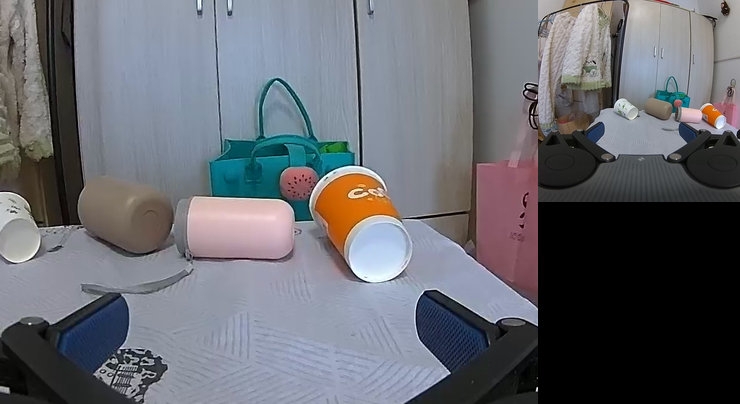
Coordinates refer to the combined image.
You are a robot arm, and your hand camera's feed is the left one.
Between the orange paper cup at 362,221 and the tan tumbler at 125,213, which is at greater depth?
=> the tan tumbler
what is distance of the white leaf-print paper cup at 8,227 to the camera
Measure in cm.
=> approximately 41.4 centimetres
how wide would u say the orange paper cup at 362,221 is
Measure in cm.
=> approximately 6.9 centimetres
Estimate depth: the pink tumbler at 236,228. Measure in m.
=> approximately 0.428 metres
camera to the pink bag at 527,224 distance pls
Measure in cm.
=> approximately 82.6 centimetres
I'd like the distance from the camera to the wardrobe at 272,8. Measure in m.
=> approximately 1.022 metres
